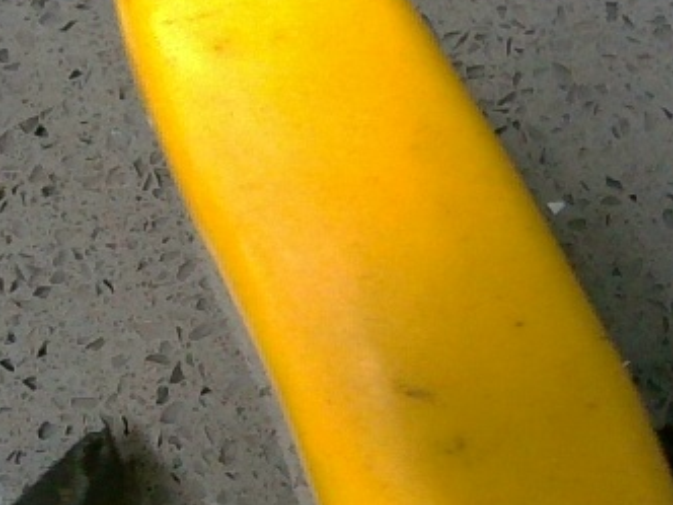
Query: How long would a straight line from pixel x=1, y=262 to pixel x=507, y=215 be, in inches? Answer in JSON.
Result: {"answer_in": 2.8}
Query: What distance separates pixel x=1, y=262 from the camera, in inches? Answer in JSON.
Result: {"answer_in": 4.3}
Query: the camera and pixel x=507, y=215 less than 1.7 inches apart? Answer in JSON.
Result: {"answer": false}
